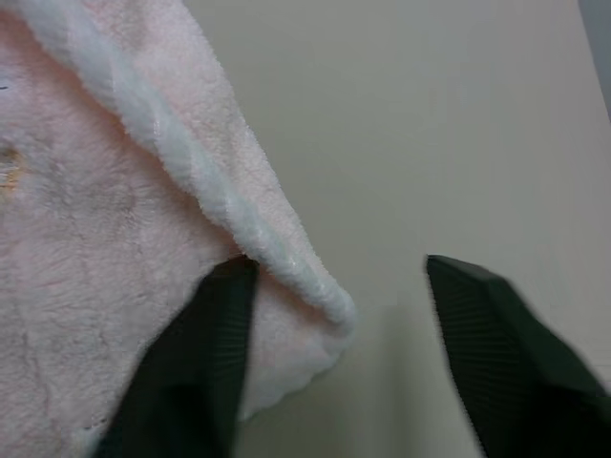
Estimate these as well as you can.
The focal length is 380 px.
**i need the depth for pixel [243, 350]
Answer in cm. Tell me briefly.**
Approximately 7.7cm.

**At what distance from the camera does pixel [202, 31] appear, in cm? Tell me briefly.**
About 10.0cm from the camera.

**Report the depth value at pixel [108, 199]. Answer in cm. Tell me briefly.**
8.0cm, roughly.

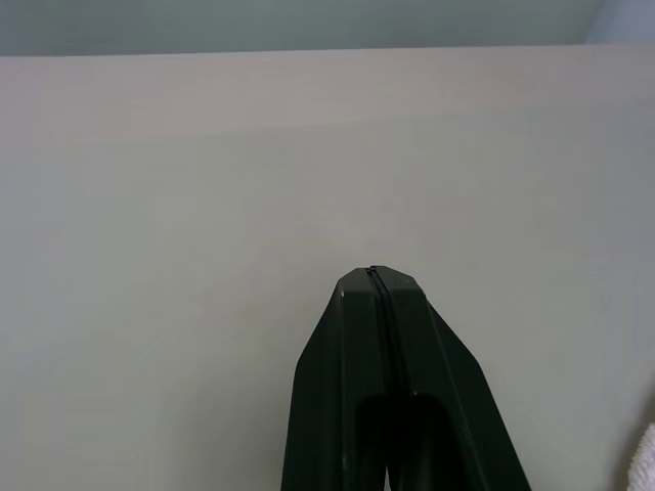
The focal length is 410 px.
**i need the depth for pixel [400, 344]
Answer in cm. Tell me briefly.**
Approximately 6.5cm.

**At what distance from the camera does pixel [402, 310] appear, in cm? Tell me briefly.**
About 7.0cm from the camera.

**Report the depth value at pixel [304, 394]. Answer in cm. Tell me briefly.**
6.2cm, roughly.

